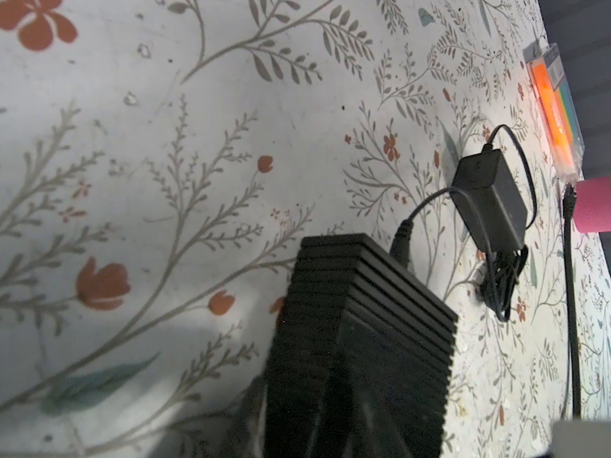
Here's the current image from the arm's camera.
Depth relative to the camera, the black adapter seen at x=482, y=177 vs the pink speaker seen at x=607, y=203: closer or farther?

Closer.

width of the black adapter seen at x=482, y=177 less than 0.8 inches?

No.

For the black adapter seen at x=482, y=177 to end up at the pink speaker seen at x=607, y=203, does it shift right or left?

Right.

